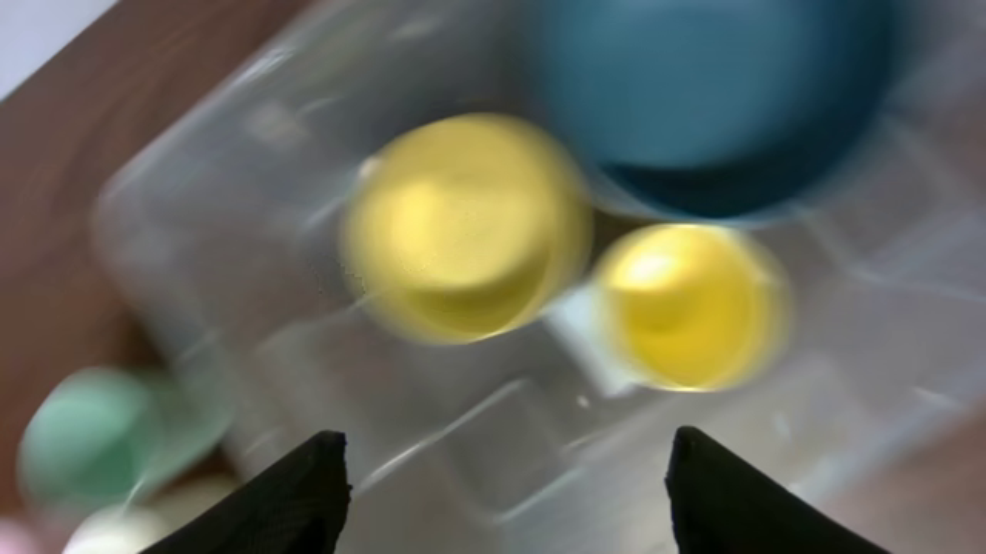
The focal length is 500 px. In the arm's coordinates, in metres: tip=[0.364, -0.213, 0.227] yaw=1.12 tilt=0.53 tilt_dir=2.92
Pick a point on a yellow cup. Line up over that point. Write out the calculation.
Yellow cup: at (689, 282)
Going straight down, the gripper lands at: (541, 352)
Error right in the picture ≈ 0.084 m
Error up in the picture ≈ 0.043 m
Picture right, in the arm's axes = (cos(yaw), sin(yaw)) = (cos(1.12), sin(1.12)) = (0.436, 0.900)
Picture up, in the arm's axes = (-sin(yaw), cos(yaw)) = (-0.900, 0.436)
Move = error right · picture right + error up · picture up = 0.084 · (0.436, 0.900) + 0.043 · (-0.900, 0.436) = (-0.002, 0.094) m
Goal = tip + move = (0.364, -0.213) + (-0.002, 0.094) = (0.362, -0.119) m
Distance to move = √((-0.002)² + 0.094²) = 0.094 m
Already lined up (within 0.02 m)? 0.094 ≥ 0.02, so no
